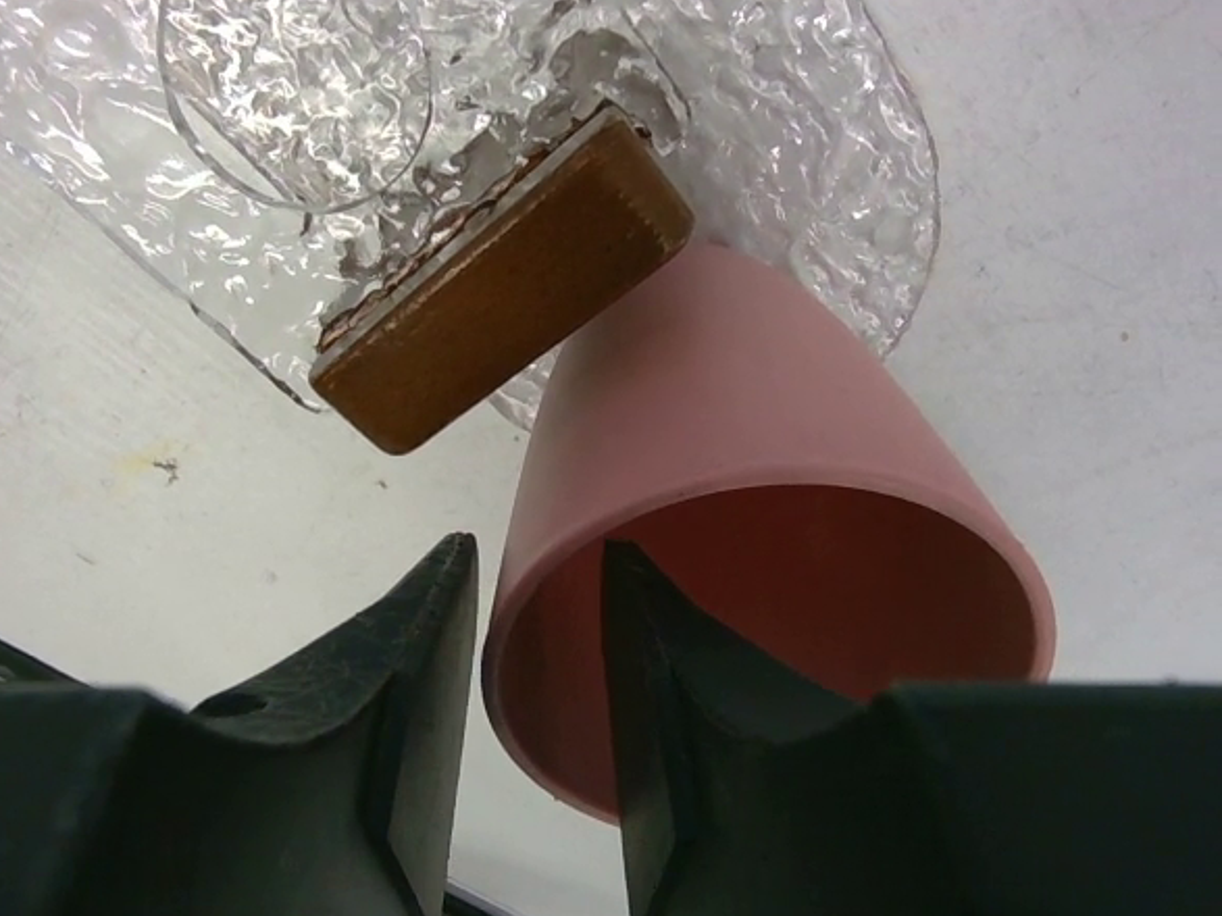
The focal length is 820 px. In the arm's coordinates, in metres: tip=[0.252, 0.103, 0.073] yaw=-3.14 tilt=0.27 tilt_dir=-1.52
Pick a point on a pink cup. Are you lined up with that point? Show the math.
Pink cup: at (719, 429)
Going straight down, the gripper lands at: (535, 556)
Gap right in the picture ≈ 0.024 m
Gap up in the picture ≈ 0.042 m
Picture right, in the arm's axes = (cos(yaw), sin(yaw)) = (cos(-3.14), sin(-3.14)) = (-1.000, -0.002)
Picture up, in the arm's axes = (-sin(yaw), cos(yaw)) = (0.002, -1.000)
Move = gap right × picture right + gap up × picture up = 0.024 × (-1.000, -0.002) + 0.042 × (0.002, -1.000) = (-0.024, -0.042) m
Goal = tip + move = (0.252, 0.103) + (-0.024, -0.042) = (0.228, 0.061) m
Length of the move = √((-0.024)² + (-0.042)²) = 0.048 m
Lined up (within 0.02 m)? 0.048 ≥ 0.02, so no
